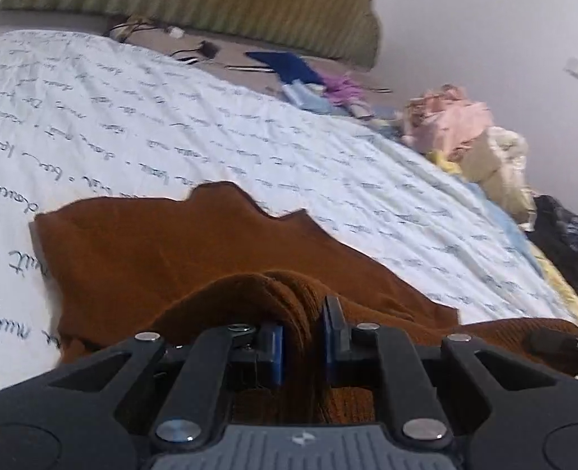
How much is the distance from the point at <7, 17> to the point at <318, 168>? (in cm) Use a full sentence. The segment joining the point at <7, 17> and the point at <318, 168> has a length of 100.4 cm.
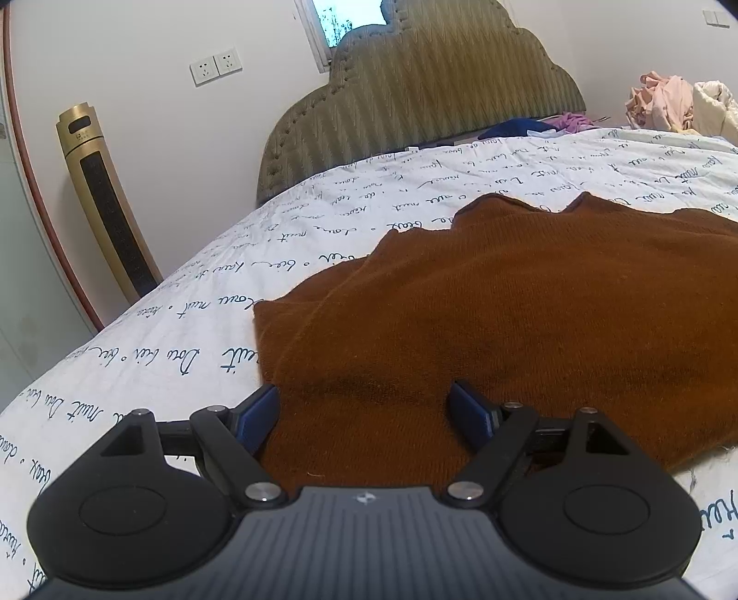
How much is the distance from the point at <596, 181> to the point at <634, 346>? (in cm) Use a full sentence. The segment joining the point at <596, 181> and the point at <634, 346> has a length of 35.2 cm.
